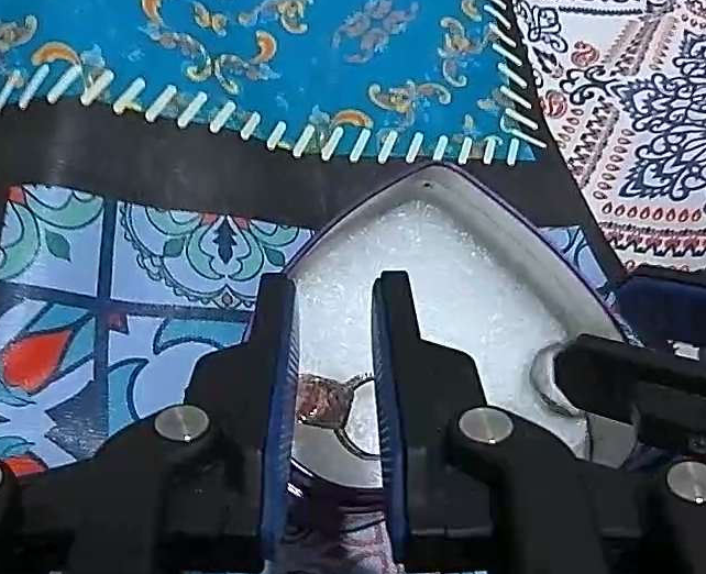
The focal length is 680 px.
### Find the distance between the point at [105, 422] and the camera. A rough figure will do.
0.16 meters

### Which one is less deep in the scene, the point at [381, 178] or the point at [45, 520]?
the point at [45, 520]

### Tell me the distance from the viewpoint to the point at [427, 485]. A rough figure will do.
0.08 meters

### How far away does the point at [652, 452] sit from the point where this was shot? A rough figure will do.
0.13 meters

### In this image, which is closer: the point at [102, 260] or the point at [506, 443]?
the point at [506, 443]

### how far apart the point at [105, 422] and the point at [652, 452]
A rough figure will do.
0.12 meters

